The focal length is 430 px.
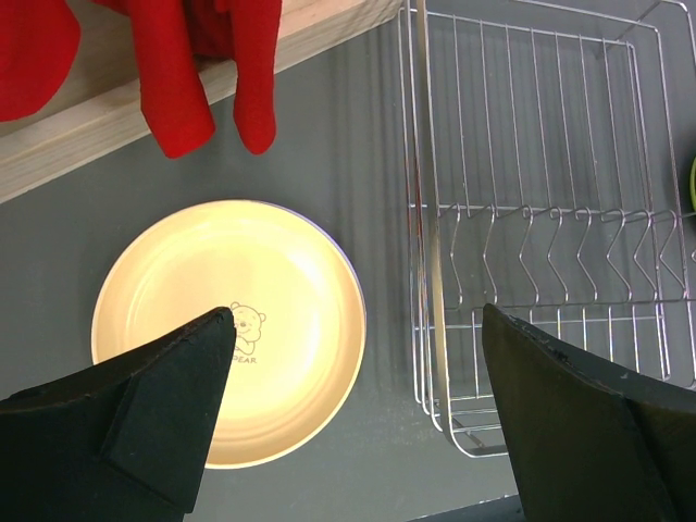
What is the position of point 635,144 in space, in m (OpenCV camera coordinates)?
(0.325, -0.135, 0.484)

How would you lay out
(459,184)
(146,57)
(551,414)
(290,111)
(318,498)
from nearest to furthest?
1. (551,414)
2. (146,57)
3. (318,498)
4. (290,111)
5. (459,184)

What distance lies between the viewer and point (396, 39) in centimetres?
42.3

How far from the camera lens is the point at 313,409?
0.34 meters

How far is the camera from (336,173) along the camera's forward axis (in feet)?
1.28

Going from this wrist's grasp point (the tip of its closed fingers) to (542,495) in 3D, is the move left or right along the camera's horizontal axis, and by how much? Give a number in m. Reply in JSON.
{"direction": "right", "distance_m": 0.044}

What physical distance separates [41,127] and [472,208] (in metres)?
0.36

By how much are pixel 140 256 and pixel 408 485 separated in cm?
29.6

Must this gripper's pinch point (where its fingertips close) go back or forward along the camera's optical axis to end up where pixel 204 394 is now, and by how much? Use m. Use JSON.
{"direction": "back", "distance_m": 0.029}

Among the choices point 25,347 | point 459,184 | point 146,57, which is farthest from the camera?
point 459,184

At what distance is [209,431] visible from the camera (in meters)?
0.12

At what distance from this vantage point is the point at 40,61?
0.16m

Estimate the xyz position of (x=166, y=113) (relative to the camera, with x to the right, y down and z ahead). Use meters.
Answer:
(-0.105, -0.083, 0.237)

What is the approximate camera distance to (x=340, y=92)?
401mm

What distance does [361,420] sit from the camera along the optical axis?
1.217 feet

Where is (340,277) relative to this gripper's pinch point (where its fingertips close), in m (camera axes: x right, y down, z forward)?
(-0.012, -0.006, 0.206)

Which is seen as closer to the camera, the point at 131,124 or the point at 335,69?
the point at 131,124

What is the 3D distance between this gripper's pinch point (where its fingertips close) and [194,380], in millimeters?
58

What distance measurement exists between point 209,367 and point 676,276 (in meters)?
0.54

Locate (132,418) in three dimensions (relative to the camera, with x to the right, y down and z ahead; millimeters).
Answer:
(-44, 31, 83)

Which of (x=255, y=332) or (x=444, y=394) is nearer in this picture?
(x=444, y=394)

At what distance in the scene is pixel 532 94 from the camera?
0.46m

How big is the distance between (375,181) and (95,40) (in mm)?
259

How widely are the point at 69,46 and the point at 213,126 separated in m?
0.10

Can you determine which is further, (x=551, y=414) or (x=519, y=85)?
(x=519, y=85)

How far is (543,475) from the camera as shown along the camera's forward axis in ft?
0.32

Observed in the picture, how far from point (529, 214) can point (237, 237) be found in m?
0.29
